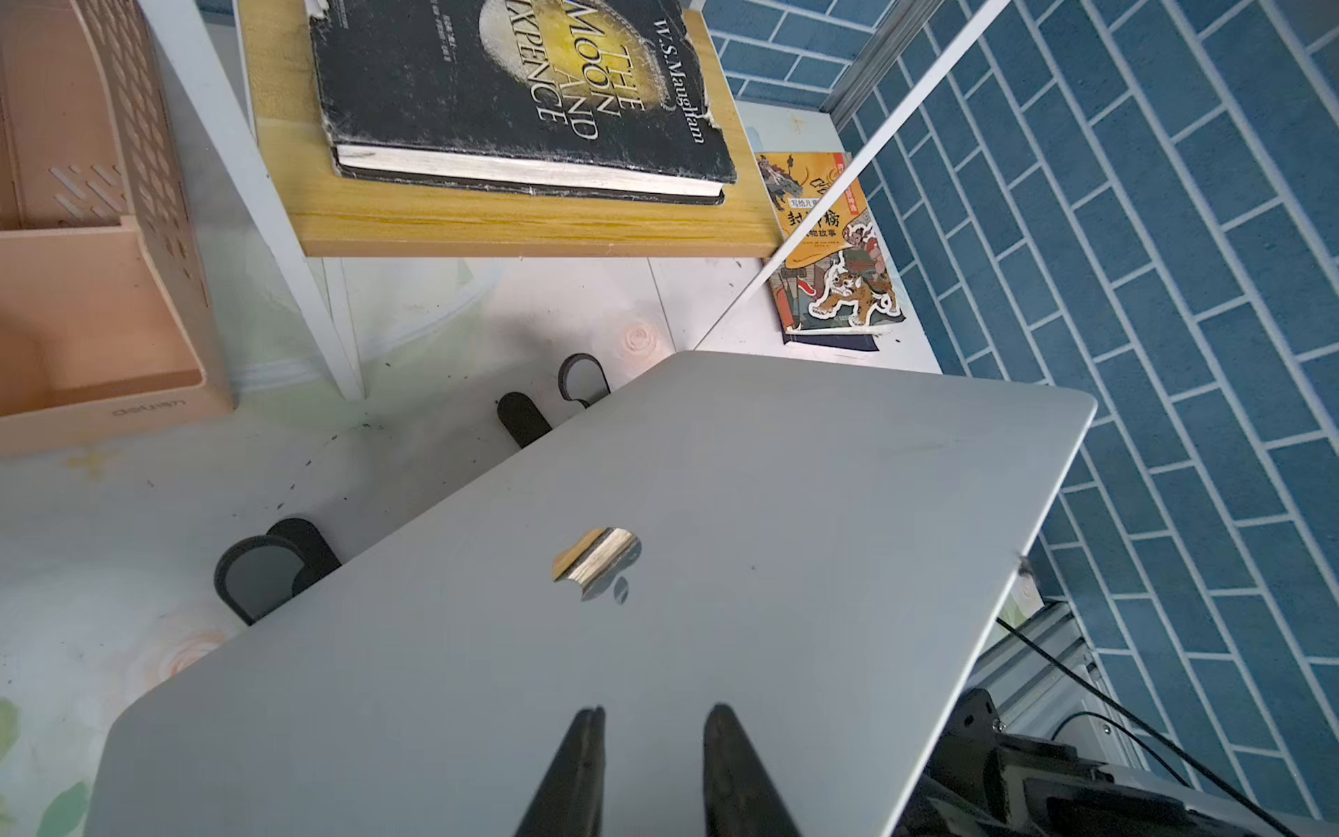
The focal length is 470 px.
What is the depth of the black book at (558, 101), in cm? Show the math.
Actual span ≈ 21.3 cm
Edges: (320, 101), (708, 101)
Span in pixels = 708 - 320 = 388 px
Depth = focal length * actual span / span in pixels = 470 * 21.3 / 388 = 25.8 cm
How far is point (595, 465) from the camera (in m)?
0.240
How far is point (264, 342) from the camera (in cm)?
32.5
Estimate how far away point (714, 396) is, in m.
0.268
